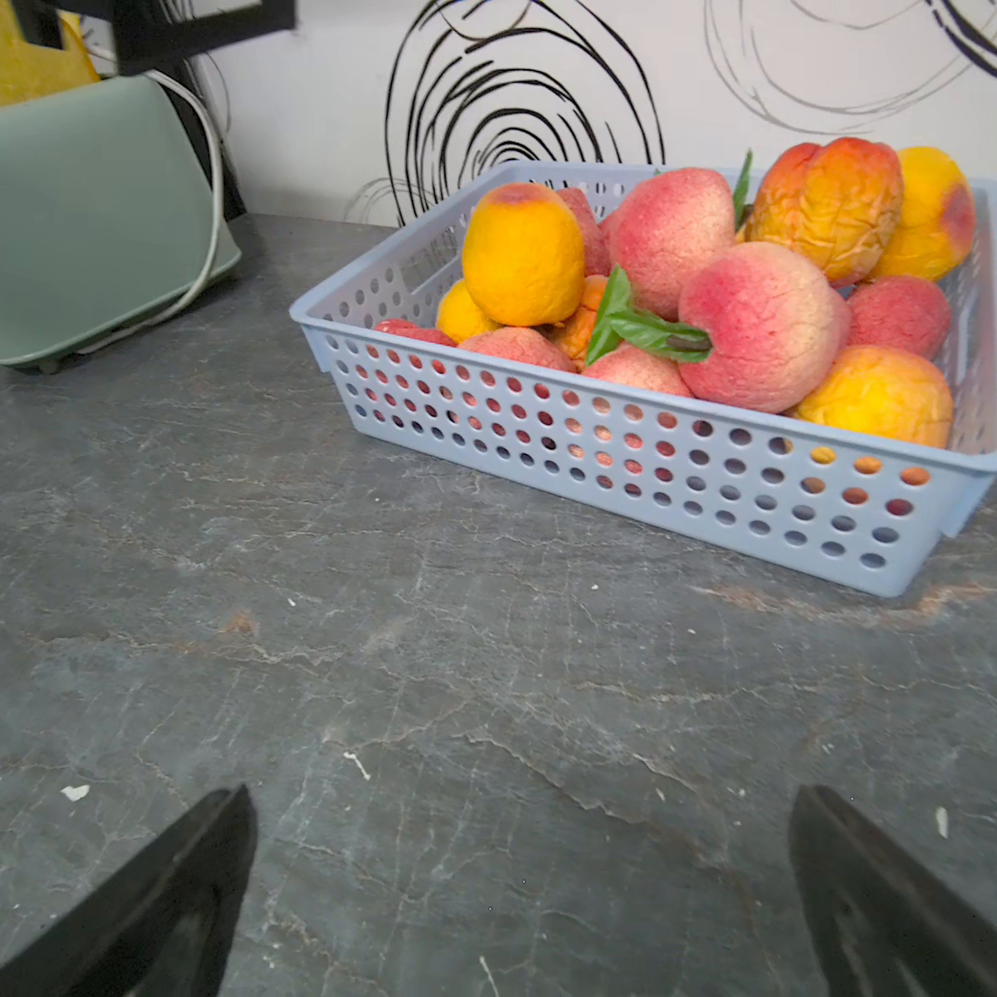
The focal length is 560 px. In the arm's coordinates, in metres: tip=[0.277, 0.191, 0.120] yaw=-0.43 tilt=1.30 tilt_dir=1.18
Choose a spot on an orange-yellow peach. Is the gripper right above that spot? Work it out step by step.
Orange-yellow peach: pixel (829, 198)
Going straight down, the gripper lands at: (576, 964)
Gap right in the picture ≈ 0.145 m
Gap up in the picture ≈ 0.250 m
Picture right, in the arm's axes = (cos(yaw), sin(yaw)) = (cos(-0.43), sin(-0.43)) = (0.909, -0.417)
Picture up, in the arm's axes = (-sin(yaw), cos(yaw)) = (0.417, 0.909)
Move = gap right × picture right + gap up × picture up = 0.145 × (0.909, -0.417) + 0.250 × (0.417, 0.909) = (0.236, 0.167) m
Target = tip + move = (0.277, 0.191) + (0.236, 0.167) = (0.513, 0.358) m
Distance to move = √(0.236² + 0.167²) = 0.289 m
Lined up (within 0.02 m)? 0.289 ≥ 0.02, so no
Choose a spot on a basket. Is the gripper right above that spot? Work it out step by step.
Basket: pixel (834, 503)
Going straight down, the gripper lands at: (576, 964)
Gap right in the picture ≈ 0.114 m
Gap up in the picture ≈ 0.126 m
Picture right, in the arm's axes = (cos(yaw), sin(yaw)) = (cos(-0.43), sin(-0.43)) = (0.909, -0.417)
Picture up, in the arm's axes = (-sin(yaw), cos(yaw)) = (0.417, 0.909)
Move = gap right × picture right + gap up × picture up = 0.114 × (0.909, -0.417) + 0.126 × (0.417, 0.909) = (0.156, 0.067) m
Target = tip + move = (0.277, 0.191) + (0.156, 0.067) = (0.433, 0.258) m
Distance to move = √(0.156² + 0.067²) = 0.170 m
Lined up (within 0.02 m)? 0.170 ≥ 0.02, so no
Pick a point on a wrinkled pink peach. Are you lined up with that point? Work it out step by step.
Wrinkled pink peach: pixel (763, 299)
Going straight down, the gripper lands at: (576, 964)
Gap right in the picture ≈ 0.093 m
Gap up in the picture ≈ 0.177 m
Picture right, in the arm's axes = (cos(yaw), sin(yaw)) = (cos(-0.43), sin(-0.43)) = (0.909, -0.417)
Picture up, in the arm's axes = (-sin(yaw), cos(yaw)) = (0.417, 0.909)
Move = gap right × picture right + gap up × picture up = 0.093 × (0.909, -0.417) + 0.177 × (0.417, 0.909) = (0.158, 0.122) m
Target = tip + move = (0.277, 0.191) + (0.158, 0.122) = (0.435, 0.313) m
Distance to move = √(0.158² + 0.122²) = 0.200 m
Lined up (within 0.02 m)? 0.200 ≥ 0.02, so no
